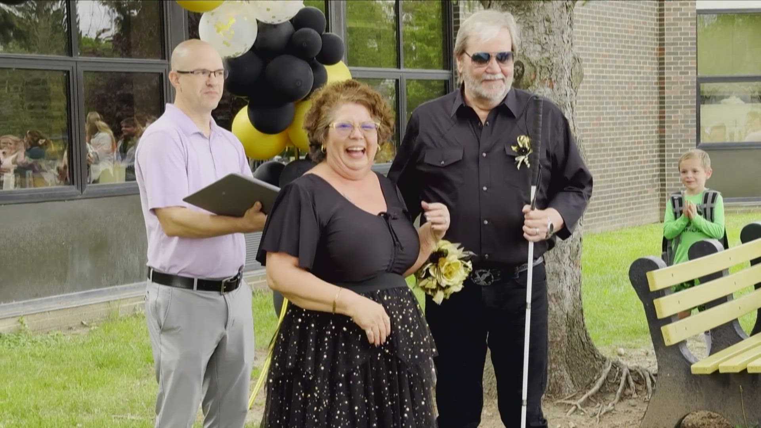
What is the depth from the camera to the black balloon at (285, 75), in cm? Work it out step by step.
Edges: (264, 77), (313, 77)
Actual span across the line of sight ≈ 26.6 cm
Apparent span = 313 - 264 = 49 px
Focal length ≈ 980 px
Distance from the camera = focal length * actual span / apparent span = 980 * 26.6 / 49 = 532.0 cm
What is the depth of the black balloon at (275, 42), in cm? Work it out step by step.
Edges: (257, 31), (294, 30)
Actual span across the line of sight ≈ 19.9 cm
Apparent span = sqrt((294 - 257)^2 + (31 - 30)^2) = 37 px
Distance from the camera = focal length * actual span / apparent span = 980 * 19.9 / 37 = 527.1 cm
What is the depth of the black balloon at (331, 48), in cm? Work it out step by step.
Edges: (329, 32), (329, 65)
Actual span across the line of sight ≈ 18.6 cm
Apparent span = 65 - 32 = 33 px
Distance from the camera = focal length * actual span / apparent span = 980 * 18.6 / 33 = 552.4 cm
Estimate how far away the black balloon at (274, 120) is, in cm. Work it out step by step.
Edges: (248, 114), (294, 114)
Actual span across the line of sight ≈ 25.9 cm
Apparent span = 294 - 248 = 46 px
Distance from the camera = focal length * actual span / apparent span = 980 * 25.9 / 46 = 551.8 cm
